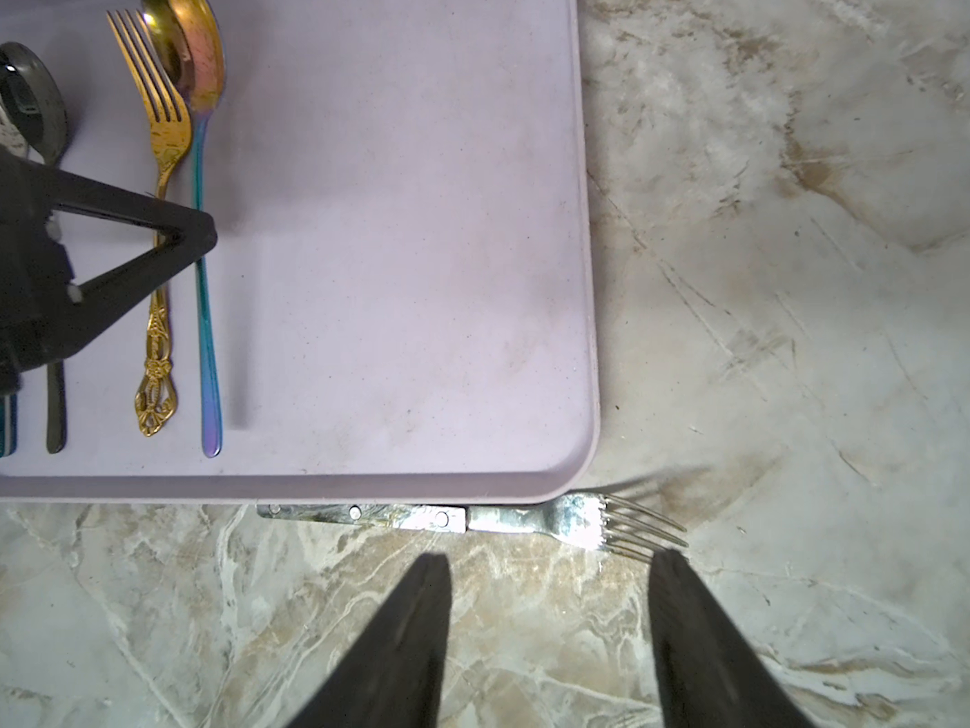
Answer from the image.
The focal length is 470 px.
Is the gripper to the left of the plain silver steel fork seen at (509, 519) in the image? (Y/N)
N
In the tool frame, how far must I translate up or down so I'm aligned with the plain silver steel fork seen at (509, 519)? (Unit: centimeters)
down: 9.7 cm
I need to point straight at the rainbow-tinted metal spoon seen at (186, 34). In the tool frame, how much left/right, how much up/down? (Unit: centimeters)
left: 16.7 cm / up: 9.8 cm
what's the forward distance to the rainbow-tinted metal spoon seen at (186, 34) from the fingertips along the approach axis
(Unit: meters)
about 0.175 m
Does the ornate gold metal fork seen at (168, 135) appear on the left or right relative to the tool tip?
left
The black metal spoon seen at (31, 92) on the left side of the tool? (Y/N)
Y
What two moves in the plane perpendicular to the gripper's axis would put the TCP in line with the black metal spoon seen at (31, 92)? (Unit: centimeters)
left: 28.1 cm / up: 7.5 cm
